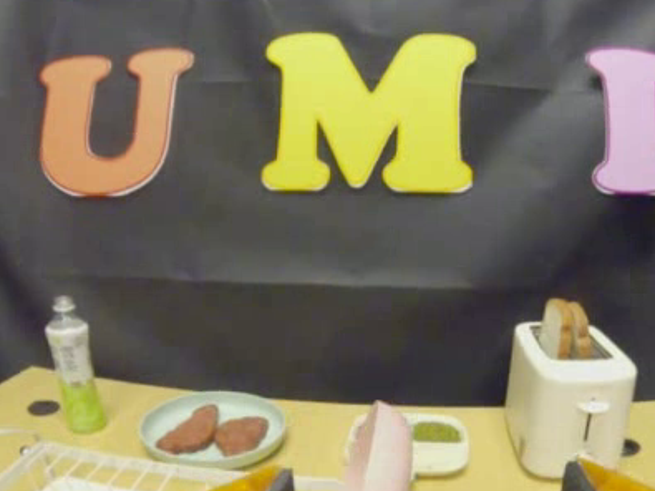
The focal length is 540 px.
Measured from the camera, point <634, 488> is 10.3 centimeters away.
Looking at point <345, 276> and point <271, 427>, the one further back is point <345, 276>.
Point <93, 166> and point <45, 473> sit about 58.4 centimeters from each other.
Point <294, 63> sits 81.4 centimeters from the camera.
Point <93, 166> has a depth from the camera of 87.2 centimeters.
